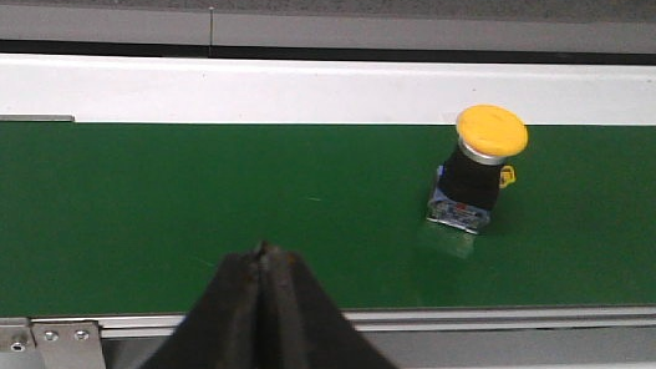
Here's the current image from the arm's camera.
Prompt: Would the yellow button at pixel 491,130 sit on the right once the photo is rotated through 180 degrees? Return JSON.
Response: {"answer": "no"}

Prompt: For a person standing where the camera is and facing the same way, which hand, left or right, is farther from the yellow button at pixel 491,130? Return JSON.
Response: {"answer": "left"}

